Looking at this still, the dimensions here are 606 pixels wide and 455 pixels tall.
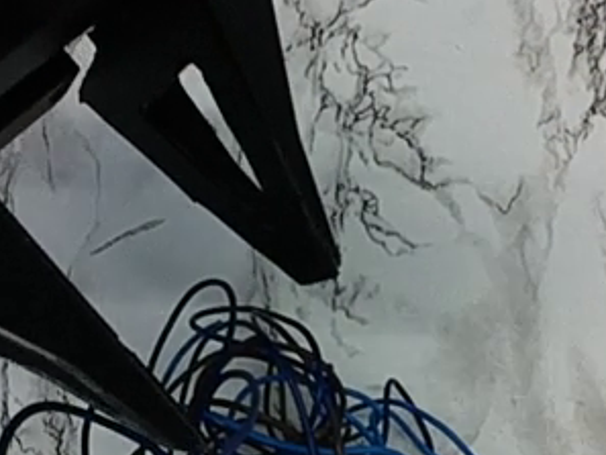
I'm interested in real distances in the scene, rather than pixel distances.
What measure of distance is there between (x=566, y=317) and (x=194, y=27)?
157 millimetres

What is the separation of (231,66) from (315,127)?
125mm

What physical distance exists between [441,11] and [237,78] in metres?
0.17

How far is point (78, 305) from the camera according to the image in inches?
4.38

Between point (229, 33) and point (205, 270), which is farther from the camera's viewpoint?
point (205, 270)

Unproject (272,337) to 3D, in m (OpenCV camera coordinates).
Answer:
(-0.010, 0.035, 0.224)

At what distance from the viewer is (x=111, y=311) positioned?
9.25 inches

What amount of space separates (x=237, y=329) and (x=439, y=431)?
2.85 inches

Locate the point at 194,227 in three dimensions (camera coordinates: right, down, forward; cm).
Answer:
(-3.8, 0.0, 24.6)

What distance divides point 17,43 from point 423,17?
0.21m

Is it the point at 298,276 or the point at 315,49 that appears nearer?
the point at 298,276

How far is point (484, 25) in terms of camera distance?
277 millimetres

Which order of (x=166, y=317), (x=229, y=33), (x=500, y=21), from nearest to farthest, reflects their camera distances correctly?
(x=229, y=33), (x=166, y=317), (x=500, y=21)

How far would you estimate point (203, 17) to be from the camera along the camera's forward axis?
0.435ft

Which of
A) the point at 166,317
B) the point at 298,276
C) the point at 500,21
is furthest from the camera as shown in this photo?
the point at 500,21

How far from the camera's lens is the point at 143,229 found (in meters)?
0.25

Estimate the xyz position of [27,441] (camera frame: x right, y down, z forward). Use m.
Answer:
(-0.094, 0.070, 0.217)

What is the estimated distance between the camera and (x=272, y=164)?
14.8 cm

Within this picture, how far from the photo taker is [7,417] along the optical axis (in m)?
0.22

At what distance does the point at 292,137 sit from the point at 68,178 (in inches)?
5.61

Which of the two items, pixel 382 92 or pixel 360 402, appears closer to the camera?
pixel 360 402

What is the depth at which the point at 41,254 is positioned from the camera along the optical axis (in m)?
0.11

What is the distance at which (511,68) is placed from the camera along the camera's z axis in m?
0.27
